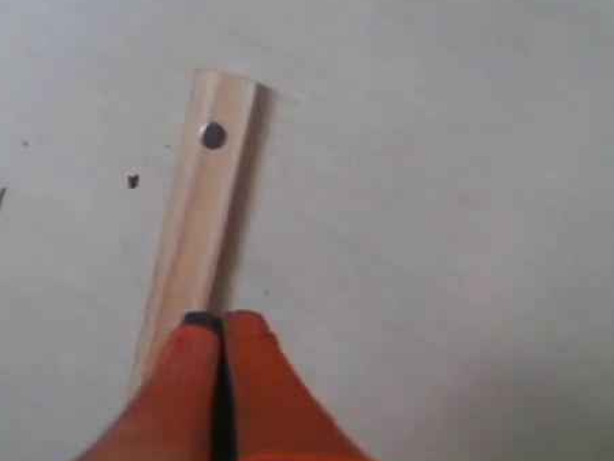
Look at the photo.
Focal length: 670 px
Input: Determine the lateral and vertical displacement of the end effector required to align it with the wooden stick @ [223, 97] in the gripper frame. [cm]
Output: right: 0.1cm and up: 3.0cm
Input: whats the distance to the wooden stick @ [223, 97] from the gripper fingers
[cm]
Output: 8.5cm
